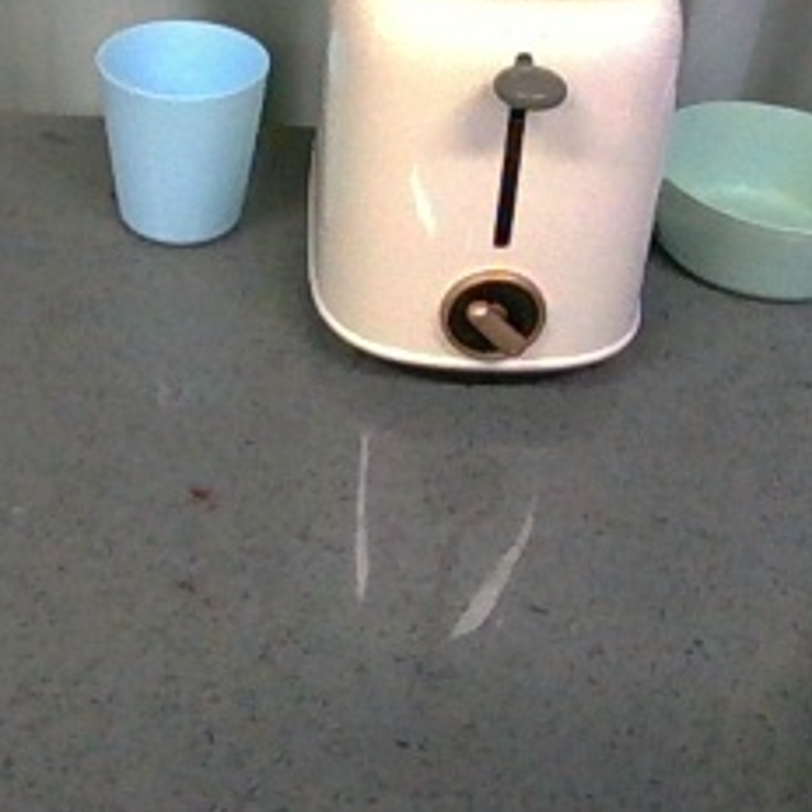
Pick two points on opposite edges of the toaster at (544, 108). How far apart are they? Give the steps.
Physical size ≈ 12.8 cm
Endpoints: (325, 92), (670, 118)
Size in pixels = sqrt((670 - 325)^2 + (118 - 92)^2) = 346 px
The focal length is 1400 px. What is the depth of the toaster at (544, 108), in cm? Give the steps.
Depth = focal length * physical size / size in pixels = 1400 * 12.8 / 346 = 51.8 cm
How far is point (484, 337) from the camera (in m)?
0.540
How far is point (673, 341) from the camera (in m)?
0.604
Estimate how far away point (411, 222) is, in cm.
52.5
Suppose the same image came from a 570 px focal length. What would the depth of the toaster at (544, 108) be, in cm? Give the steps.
Depth = focal length * physical size / size in pixels = 570 * 12.8 / 346 = 21.1 cm
